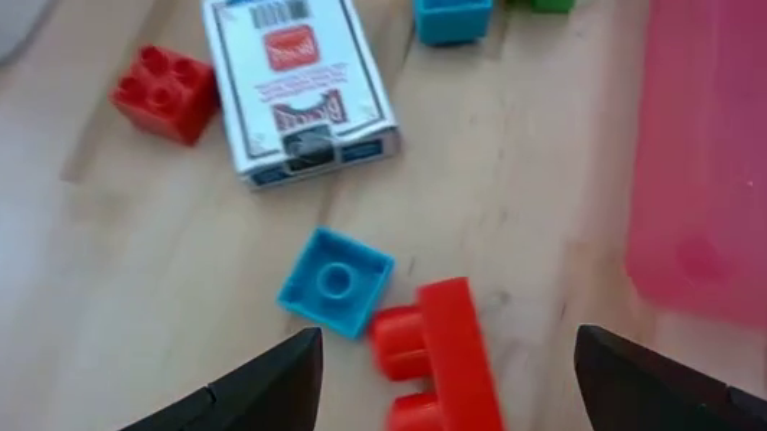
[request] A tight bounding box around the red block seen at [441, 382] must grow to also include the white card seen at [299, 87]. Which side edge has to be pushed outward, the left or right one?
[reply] left
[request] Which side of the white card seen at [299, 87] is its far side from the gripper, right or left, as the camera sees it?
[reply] left
